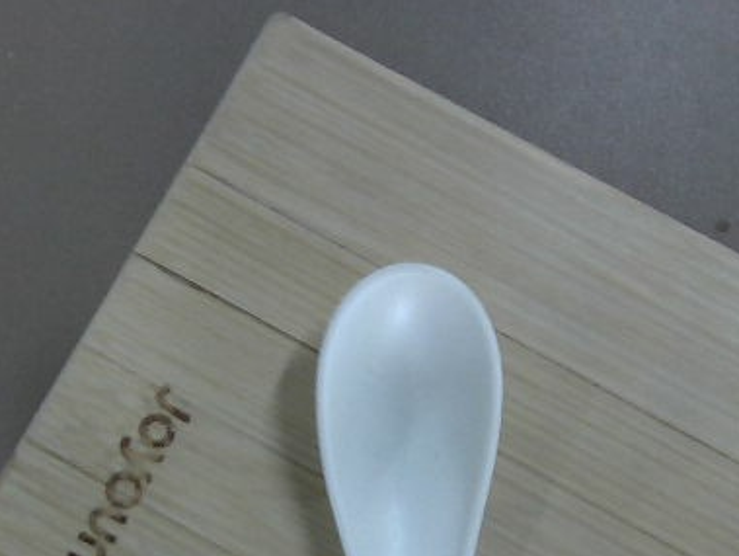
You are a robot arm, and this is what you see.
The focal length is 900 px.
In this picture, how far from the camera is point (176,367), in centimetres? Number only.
18.8
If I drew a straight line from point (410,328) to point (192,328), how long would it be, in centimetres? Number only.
4.8
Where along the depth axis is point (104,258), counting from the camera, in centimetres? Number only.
20.2
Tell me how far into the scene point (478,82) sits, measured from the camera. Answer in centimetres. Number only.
21.9
